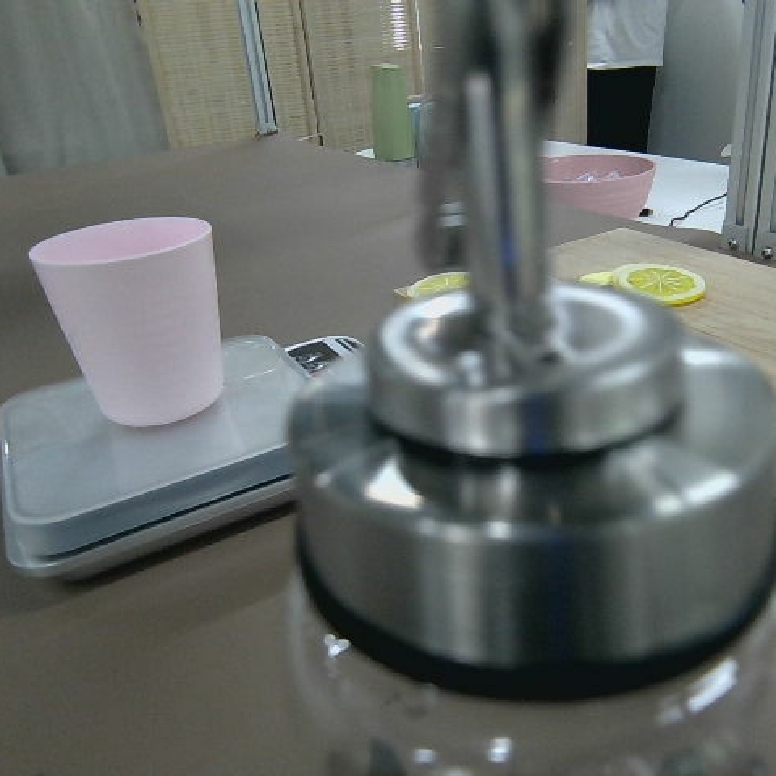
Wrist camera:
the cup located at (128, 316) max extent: 10.2cm
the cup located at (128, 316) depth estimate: 31.3cm
